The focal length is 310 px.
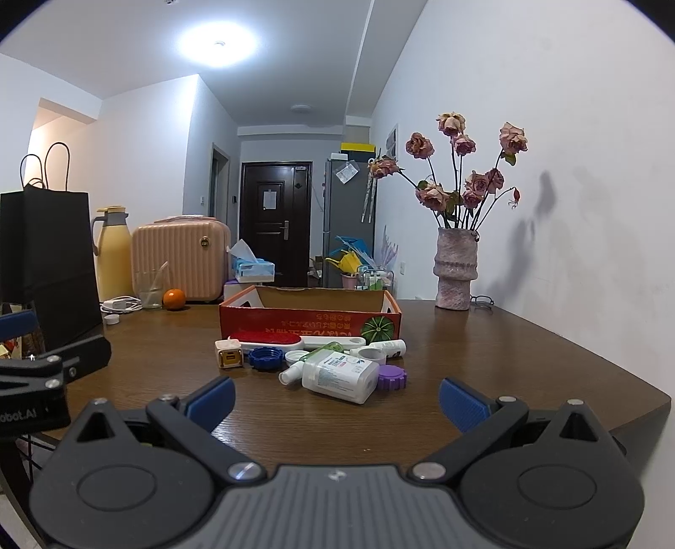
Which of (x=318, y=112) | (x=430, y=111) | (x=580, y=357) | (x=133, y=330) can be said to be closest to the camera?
(x=580, y=357)

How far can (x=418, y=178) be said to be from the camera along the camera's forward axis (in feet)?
5.984

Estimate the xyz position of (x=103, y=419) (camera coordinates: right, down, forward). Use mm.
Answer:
(-68, 33, 67)

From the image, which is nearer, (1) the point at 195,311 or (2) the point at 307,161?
(1) the point at 195,311

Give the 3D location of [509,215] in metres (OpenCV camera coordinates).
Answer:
(0.543, -0.284, 0.866)

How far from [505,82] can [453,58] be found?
1.815ft

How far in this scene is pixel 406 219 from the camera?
2.131 metres

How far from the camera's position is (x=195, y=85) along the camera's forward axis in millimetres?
2399

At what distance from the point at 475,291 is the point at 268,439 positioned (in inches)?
40.77

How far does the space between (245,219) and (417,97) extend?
3.706 m

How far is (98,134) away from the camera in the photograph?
92.43 inches

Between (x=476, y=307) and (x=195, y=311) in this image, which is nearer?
(x=195, y=311)

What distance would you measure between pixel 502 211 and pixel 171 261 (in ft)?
3.409

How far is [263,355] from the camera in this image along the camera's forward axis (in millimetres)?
474

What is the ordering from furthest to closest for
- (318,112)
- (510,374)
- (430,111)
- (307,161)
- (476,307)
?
(307,161), (318,112), (430,111), (476,307), (510,374)

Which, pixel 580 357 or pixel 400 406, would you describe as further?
pixel 580 357

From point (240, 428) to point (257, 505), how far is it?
0.289 meters

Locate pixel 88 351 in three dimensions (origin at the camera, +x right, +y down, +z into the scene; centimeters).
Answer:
(-13.3, 2.5, 12.6)

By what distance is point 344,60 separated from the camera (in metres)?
2.344

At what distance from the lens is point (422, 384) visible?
0.420 meters

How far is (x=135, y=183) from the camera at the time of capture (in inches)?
99.79

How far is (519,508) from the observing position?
0.040 m

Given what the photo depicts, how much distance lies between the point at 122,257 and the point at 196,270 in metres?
0.280
